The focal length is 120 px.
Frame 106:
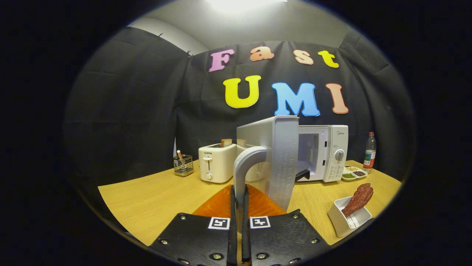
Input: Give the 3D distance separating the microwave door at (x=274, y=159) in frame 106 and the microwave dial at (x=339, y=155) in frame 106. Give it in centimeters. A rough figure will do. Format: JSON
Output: {"result_cm": 35}
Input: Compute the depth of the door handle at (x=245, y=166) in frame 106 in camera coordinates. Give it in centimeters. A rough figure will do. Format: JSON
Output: {"result_cm": 12}
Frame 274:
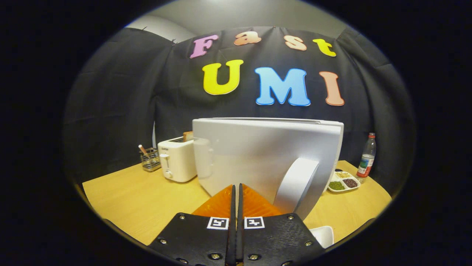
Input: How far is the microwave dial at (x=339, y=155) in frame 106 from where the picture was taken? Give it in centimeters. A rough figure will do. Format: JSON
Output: {"result_cm": 29}
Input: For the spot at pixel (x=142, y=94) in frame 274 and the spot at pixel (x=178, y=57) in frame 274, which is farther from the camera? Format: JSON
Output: {"result": "spot at pixel (x=178, y=57) in frame 274"}
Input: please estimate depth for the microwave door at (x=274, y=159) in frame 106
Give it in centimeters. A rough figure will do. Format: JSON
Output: {"result_cm": 11}
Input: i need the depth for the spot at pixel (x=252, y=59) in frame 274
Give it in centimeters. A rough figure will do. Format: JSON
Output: {"result_cm": 68}
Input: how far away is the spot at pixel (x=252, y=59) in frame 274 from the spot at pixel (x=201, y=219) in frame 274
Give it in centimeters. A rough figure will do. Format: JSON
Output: {"result_cm": 93}
